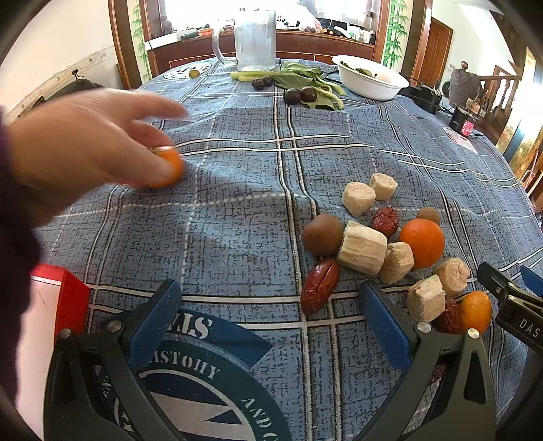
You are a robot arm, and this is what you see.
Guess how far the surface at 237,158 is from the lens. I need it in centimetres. It's about 17.2 centimetres away.
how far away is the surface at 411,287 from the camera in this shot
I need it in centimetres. About 9.9 centimetres from the camera.
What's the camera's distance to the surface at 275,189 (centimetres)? Approximately 14.7 centimetres.
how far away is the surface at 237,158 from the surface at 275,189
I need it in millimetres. My estimate is 52 millimetres.
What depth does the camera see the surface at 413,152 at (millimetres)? 196 millimetres.
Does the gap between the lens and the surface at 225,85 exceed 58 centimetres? Nope
